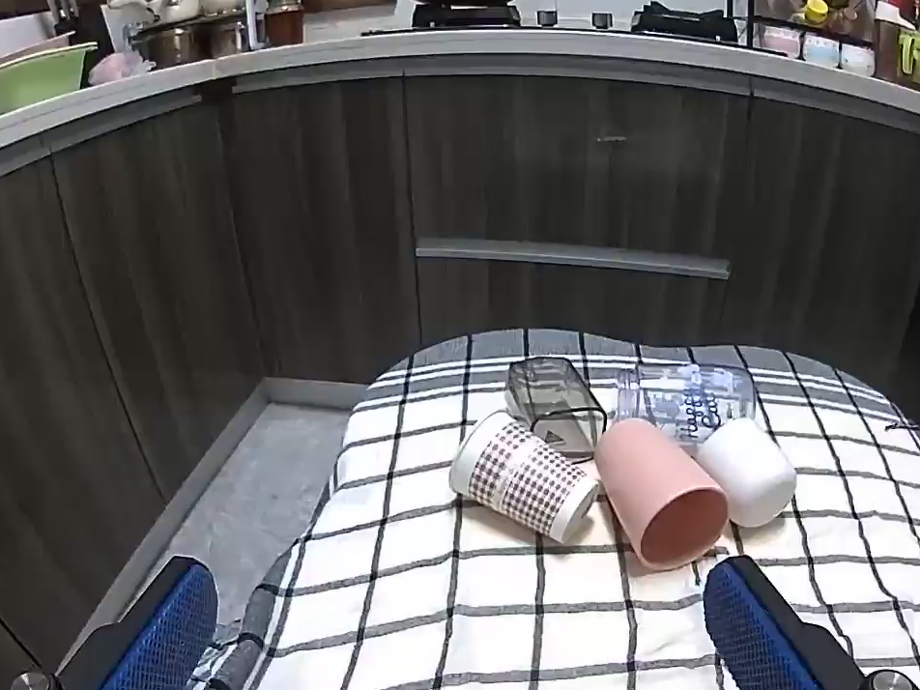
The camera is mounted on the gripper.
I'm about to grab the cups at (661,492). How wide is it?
approximately 0.068 metres
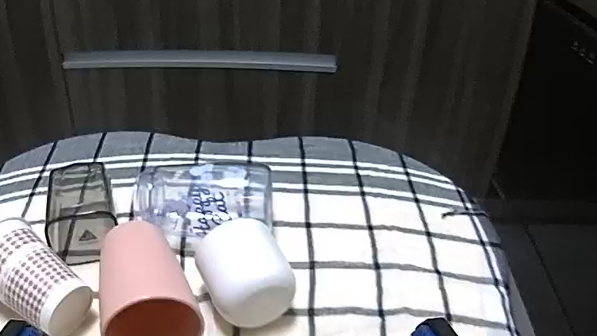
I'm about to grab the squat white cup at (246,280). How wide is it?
approximately 0.064 metres
